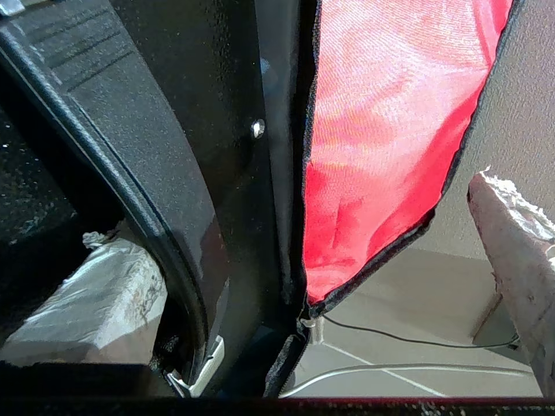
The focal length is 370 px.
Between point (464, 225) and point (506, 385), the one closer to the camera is point (464, 225).
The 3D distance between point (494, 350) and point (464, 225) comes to 22.1 centimetres.
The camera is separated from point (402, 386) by 66.4 centimetres.
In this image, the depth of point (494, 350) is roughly 48.3 centimetres.
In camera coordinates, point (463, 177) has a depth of 35.9 centimetres.
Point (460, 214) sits 37.9 centimetres from the camera.
